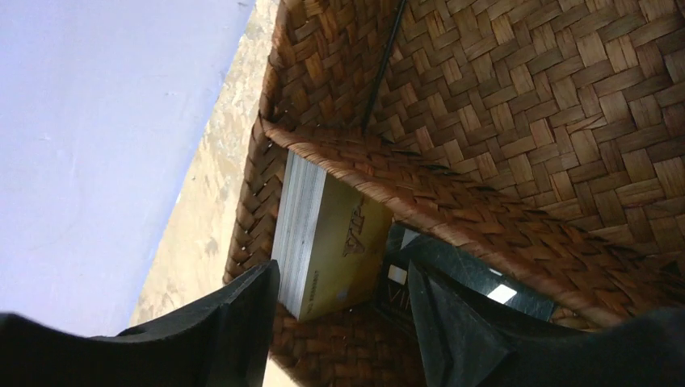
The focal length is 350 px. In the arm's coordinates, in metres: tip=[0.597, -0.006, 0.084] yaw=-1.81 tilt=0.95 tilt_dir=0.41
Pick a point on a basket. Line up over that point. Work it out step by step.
Basket: pixel (489, 109)
Spot straight below the gripper: (409, 261)
Error right in the image ~ 0.042 m
Error up in the image ~ 0.075 m
Image right, in the arm's axes = (cos(yaw), sin(yaw)) = (cos(-1.81), sin(-1.81)) = (-0.237, -0.972)
Image up, in the arm's axes = (-sin(yaw), cos(yaw)) = (0.972, -0.237)
Move = error right * image right + error up * image up = 0.042 * (-0.237, -0.972) + 0.075 * (0.972, -0.237) = (0.063, -0.059) m
Goal = tip + move = (0.597, -0.006) + (0.063, -0.059) = (0.660, -0.065) m
Distance to move = sqrt(0.063**2 + (-0.059)**2) = 0.086 m
Lined up before moving (within 0.02 m)? 0.086 >= 0.02, so no
